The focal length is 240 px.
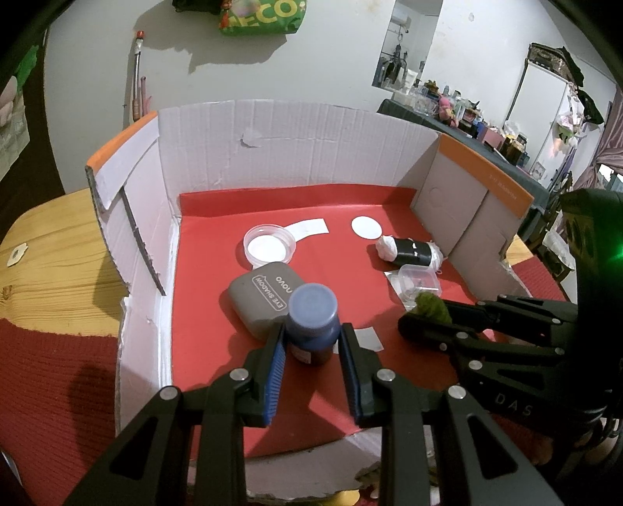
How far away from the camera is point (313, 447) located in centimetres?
10.1

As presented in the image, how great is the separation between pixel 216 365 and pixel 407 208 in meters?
0.261

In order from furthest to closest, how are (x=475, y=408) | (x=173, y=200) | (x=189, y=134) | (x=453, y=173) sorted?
(x=453, y=173)
(x=173, y=200)
(x=189, y=134)
(x=475, y=408)

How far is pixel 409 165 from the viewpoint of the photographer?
0.229 meters

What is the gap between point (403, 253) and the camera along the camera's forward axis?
0.190 metres

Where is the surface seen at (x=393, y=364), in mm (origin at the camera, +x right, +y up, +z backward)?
(54, -63, -143)

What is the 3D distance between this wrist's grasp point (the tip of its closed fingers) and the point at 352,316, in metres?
0.046

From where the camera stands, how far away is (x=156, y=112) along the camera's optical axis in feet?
0.395

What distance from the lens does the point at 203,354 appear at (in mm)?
128

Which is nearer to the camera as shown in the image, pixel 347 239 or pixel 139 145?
pixel 139 145

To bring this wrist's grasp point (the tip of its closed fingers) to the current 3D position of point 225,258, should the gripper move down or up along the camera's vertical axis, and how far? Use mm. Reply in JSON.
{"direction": "up", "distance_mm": 44}

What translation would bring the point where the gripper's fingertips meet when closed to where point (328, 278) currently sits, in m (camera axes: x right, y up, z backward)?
(0.013, 0.028, -0.055)

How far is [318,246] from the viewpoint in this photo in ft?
0.682

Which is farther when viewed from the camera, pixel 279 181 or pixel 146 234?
pixel 279 181

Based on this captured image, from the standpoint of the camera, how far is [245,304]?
13.7 cm

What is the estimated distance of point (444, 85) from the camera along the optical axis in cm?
92.0

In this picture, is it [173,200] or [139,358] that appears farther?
[173,200]

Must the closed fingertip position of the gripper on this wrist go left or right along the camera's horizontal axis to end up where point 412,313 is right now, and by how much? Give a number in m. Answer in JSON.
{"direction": "right", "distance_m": 0.067}

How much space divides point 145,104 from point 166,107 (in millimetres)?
109

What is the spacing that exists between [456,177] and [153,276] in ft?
0.932

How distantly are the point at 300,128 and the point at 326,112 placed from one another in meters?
0.027

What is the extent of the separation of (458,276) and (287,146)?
0.206 metres

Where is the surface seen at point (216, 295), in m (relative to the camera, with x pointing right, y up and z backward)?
(-0.067, -0.018, -0.158)

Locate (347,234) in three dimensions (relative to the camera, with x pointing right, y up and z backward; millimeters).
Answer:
(34, 34, -225)

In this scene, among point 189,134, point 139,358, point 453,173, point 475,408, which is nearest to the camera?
point 475,408

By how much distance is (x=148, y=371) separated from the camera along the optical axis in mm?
97

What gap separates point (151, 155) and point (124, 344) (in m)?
0.127
